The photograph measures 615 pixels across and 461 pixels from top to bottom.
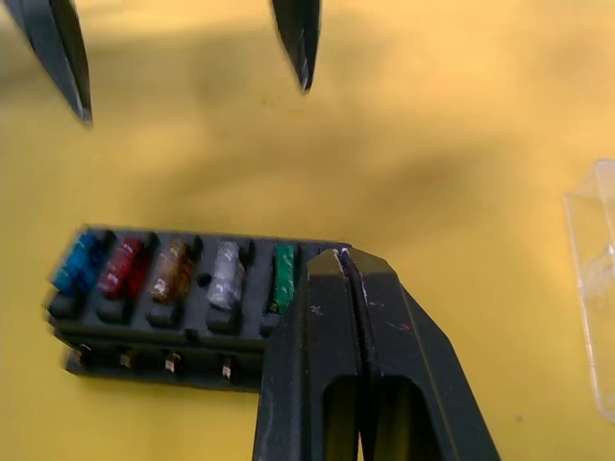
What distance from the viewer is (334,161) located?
16.6cm

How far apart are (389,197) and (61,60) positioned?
12.1 centimetres

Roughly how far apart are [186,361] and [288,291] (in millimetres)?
42

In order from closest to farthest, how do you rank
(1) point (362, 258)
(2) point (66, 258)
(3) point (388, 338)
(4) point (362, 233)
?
(3) point (388, 338) < (1) point (362, 258) < (2) point (66, 258) < (4) point (362, 233)

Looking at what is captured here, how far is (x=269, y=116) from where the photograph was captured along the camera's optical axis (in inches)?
7.14

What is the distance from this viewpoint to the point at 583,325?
125 millimetres

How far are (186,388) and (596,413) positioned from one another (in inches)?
4.89

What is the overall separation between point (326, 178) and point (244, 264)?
6.0cm

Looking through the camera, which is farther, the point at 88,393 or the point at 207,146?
the point at 207,146

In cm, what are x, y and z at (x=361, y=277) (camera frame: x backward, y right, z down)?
(-7.5, 1.0, 1.0)

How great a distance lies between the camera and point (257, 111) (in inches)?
7.20

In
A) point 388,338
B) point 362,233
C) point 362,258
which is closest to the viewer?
point 388,338

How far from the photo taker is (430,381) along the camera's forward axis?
2.22 inches

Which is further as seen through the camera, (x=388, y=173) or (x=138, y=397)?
(x=388, y=173)

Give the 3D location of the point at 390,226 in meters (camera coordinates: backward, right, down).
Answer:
(-0.148, 0.032, -0.001)

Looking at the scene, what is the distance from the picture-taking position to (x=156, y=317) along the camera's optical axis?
104 millimetres

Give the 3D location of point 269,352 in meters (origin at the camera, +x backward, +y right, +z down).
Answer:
(-0.064, -0.007, 0.021)

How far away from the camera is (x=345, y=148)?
0.171 m

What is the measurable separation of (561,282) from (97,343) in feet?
0.516

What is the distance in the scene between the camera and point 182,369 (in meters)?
0.118

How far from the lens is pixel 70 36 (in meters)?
0.109

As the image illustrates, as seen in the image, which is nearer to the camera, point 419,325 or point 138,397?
point 419,325

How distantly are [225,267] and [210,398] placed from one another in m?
0.042
